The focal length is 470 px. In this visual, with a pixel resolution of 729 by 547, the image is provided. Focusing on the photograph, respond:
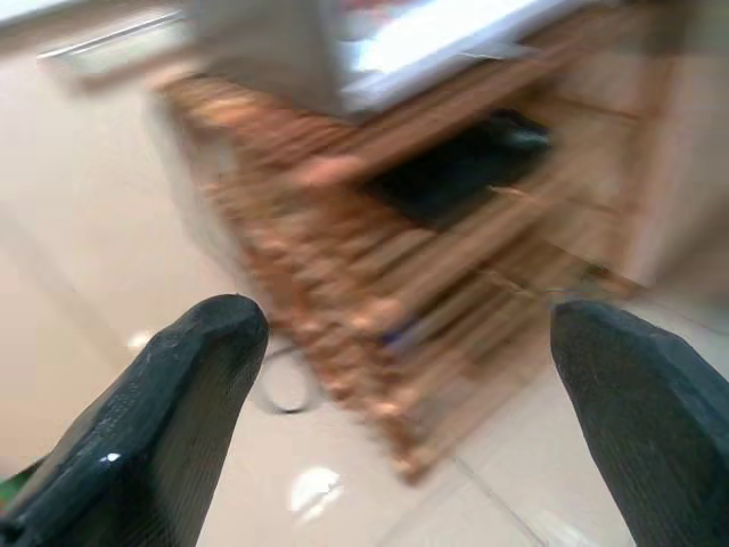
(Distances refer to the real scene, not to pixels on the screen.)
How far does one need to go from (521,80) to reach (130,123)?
577mm

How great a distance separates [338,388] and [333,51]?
64.4cm

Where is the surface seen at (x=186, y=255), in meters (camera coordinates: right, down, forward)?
(-0.348, -0.032, 0.882)

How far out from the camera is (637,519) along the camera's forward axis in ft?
0.24

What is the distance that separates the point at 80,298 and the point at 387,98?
0.67 meters

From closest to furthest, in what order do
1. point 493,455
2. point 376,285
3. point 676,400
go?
point 676,400 → point 376,285 → point 493,455

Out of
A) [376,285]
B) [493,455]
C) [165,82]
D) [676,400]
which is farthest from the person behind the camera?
[493,455]

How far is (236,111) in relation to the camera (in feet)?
1.80

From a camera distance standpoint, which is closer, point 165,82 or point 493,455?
point 165,82

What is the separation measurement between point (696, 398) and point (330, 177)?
0.36 m

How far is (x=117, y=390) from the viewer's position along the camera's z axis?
0.06 meters

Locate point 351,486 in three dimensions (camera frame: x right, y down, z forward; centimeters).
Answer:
(-3.3, 39.0, 84.8)

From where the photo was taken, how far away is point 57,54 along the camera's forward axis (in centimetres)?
61.2

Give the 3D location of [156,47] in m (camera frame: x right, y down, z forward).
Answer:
(-0.314, -0.332, 0.681)

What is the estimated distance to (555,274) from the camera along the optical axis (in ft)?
2.89

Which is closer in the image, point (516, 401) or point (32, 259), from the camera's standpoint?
point (32, 259)

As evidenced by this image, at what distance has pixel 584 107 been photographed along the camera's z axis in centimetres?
82.6

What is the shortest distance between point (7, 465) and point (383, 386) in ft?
2.55

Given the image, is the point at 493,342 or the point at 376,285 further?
the point at 493,342

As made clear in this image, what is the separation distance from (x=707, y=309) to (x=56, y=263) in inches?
47.99

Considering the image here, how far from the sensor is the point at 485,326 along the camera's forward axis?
81.7 centimetres

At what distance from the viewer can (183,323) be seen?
0.08m

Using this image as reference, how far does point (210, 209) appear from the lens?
2.819 ft
